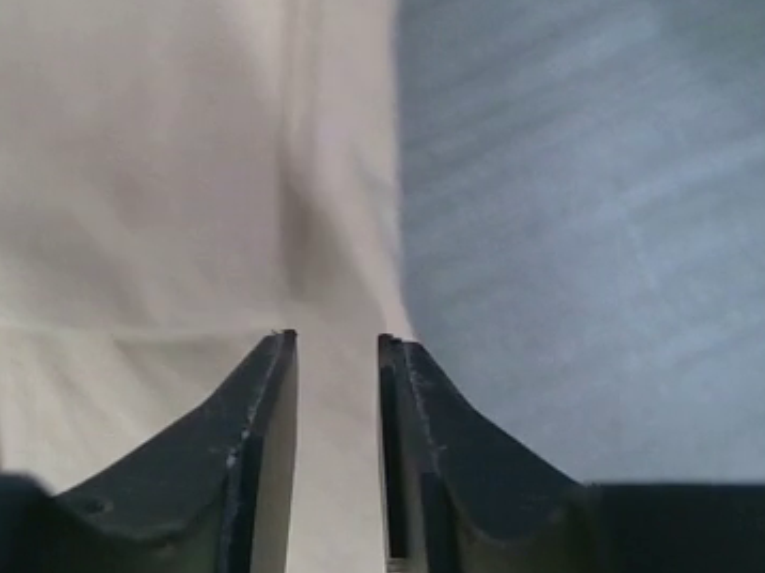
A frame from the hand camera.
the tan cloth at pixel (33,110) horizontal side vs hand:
left
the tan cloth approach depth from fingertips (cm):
4
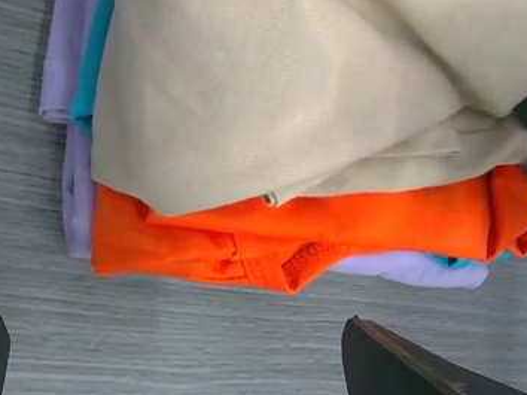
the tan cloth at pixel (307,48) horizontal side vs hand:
right
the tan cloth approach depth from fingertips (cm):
9
